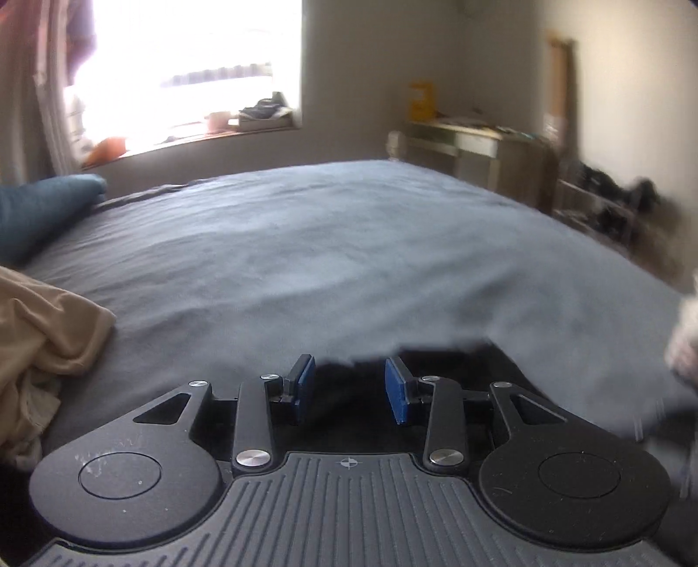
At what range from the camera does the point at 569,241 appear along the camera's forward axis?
2.015 feet

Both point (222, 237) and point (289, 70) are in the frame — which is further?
point (289, 70)

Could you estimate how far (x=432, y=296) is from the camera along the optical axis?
0.435 meters

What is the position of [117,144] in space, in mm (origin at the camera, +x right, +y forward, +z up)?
(-1432, 1500, 886)

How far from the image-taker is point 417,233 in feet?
2.025

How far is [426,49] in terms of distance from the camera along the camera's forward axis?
5.614 feet

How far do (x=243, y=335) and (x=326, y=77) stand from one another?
182.3cm

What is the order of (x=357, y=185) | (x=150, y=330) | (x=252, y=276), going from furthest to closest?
(x=357, y=185), (x=252, y=276), (x=150, y=330)

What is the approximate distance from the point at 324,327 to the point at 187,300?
0.690 feet

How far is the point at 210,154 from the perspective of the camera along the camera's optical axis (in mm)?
1650

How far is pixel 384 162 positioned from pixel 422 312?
1.071 metres

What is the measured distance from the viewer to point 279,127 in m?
1.819

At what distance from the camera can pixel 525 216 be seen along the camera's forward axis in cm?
73.8

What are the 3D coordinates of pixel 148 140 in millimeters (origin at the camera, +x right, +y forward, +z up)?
(-1402, 1803, 1033)

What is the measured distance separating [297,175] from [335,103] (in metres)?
0.980

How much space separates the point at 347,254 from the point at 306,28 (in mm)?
1737

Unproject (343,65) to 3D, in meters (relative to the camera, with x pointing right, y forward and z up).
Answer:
(-0.039, 1.642, 1.335)

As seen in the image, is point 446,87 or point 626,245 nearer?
point 626,245

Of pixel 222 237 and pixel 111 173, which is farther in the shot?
pixel 111 173

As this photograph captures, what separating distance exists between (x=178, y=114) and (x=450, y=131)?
182.6 cm

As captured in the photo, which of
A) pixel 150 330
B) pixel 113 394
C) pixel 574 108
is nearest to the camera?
pixel 113 394

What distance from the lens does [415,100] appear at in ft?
5.821

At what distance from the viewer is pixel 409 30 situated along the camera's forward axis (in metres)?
1.619
